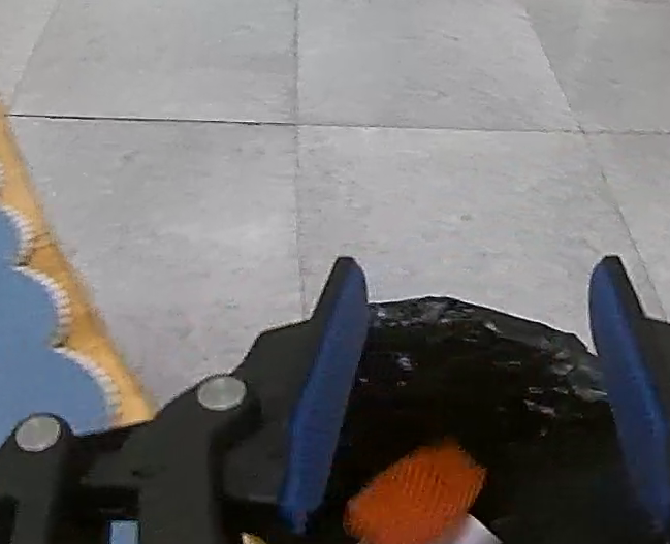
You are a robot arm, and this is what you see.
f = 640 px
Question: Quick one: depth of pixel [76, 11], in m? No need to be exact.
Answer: 1.10 m

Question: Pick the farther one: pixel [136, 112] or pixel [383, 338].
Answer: pixel [136, 112]

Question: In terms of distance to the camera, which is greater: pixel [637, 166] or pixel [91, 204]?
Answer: pixel [637, 166]

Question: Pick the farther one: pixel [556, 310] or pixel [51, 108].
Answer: pixel [51, 108]

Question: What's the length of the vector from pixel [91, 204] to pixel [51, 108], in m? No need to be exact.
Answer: 0.22 m

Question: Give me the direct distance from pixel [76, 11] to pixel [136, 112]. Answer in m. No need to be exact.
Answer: 0.33 m

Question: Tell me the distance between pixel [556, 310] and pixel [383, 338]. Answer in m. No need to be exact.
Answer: 0.46 m

